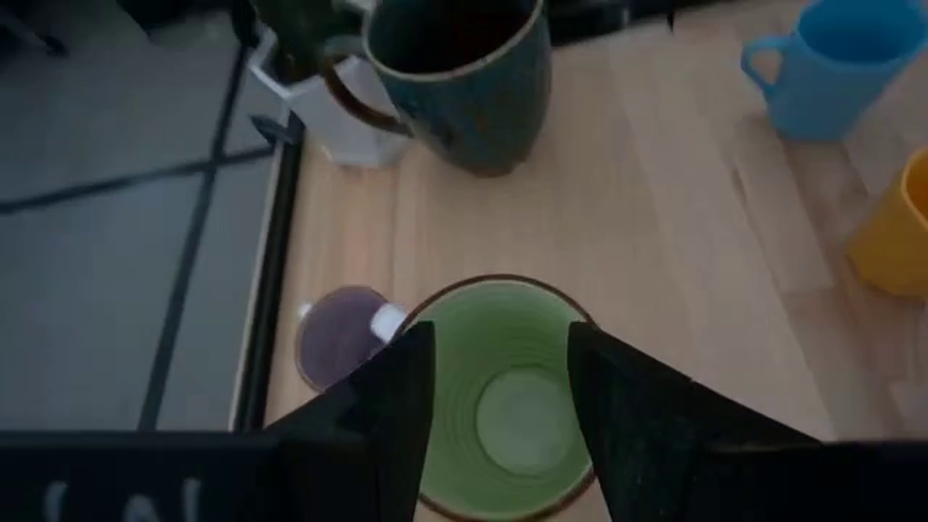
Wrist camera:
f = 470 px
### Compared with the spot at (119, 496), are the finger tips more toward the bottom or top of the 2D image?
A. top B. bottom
A.

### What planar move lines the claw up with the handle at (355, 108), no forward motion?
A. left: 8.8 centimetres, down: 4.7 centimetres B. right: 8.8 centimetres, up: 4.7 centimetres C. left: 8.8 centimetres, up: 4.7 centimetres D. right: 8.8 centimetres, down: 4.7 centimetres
C.

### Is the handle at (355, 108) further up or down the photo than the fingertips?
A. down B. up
B.

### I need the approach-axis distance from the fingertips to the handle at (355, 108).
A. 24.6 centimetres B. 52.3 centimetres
A.

